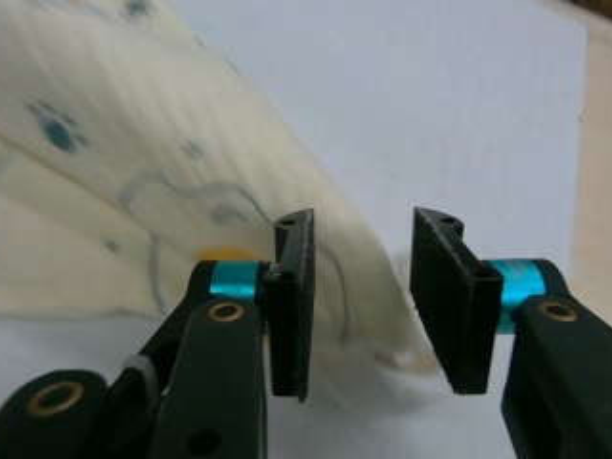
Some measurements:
Say the depth of the spot at pixel (65, 240).
Options: 12.1 cm | 52.3 cm | 25.2 cm
12.1 cm
Check whether the distance from the camera to the spot at pixel (230, 230) is below 20 cm.
Options: Yes | No
Yes
What's the distance from my viewpoint to the spot at pixel (174, 205)?
Options: 4.4 cm | 7.4 cm | 12.4 cm | 20.8 cm
12.4 cm
What's the range from the camera to the spot at pixel (549, 243)?
Options: 8.8 cm | 4.3 cm | 18.2 cm | 2.1 cm
18.2 cm
Find the distance between the spot at pixel (438, 339) and the camera.
Options: 14.0 cm | 8.3 cm | 5.0 cm | 23.5 cm
8.3 cm
Out of the spot at pixel (580, 161) and the spot at pixel (293, 222), which is closer in?
Options: the spot at pixel (580, 161) | the spot at pixel (293, 222)
the spot at pixel (293, 222)
what is distance between the spot at pixel (549, 243) and the spot at pixel (438, 339)
Options: 13.0 cm | 18.5 cm
13.0 cm
